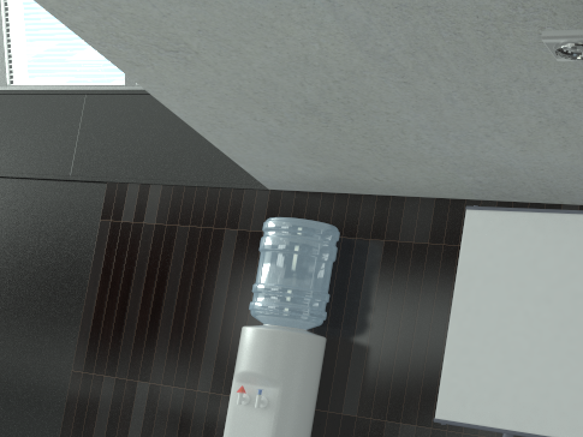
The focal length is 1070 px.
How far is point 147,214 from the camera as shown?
5972 millimetres

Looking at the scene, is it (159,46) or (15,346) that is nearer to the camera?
(159,46)

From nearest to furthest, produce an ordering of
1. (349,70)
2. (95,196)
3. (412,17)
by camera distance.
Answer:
(412,17)
(349,70)
(95,196)

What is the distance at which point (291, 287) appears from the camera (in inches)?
196

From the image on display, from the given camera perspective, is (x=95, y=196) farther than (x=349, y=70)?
Yes

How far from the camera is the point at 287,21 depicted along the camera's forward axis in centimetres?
372

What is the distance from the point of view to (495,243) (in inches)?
183

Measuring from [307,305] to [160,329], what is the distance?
1.12 meters

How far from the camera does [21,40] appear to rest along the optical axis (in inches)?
261

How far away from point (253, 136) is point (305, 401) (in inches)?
49.5

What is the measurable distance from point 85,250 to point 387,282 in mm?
1890

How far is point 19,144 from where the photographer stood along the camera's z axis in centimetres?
651

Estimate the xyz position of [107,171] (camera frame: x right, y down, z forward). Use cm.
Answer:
(-107, -27, 616)

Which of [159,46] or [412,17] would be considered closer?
[412,17]

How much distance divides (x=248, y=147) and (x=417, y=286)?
3.47 ft

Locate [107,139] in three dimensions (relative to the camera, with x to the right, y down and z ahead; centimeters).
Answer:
(-107, -46, 622)

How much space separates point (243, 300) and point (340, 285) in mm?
560

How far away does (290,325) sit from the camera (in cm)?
502

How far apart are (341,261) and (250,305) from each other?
0.57 metres

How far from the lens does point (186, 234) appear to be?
19.1 feet

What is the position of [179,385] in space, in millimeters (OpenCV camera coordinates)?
(-598, 896, 5648)

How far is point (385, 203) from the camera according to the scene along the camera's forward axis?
5338 millimetres

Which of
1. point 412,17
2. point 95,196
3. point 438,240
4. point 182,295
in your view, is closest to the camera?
point 412,17
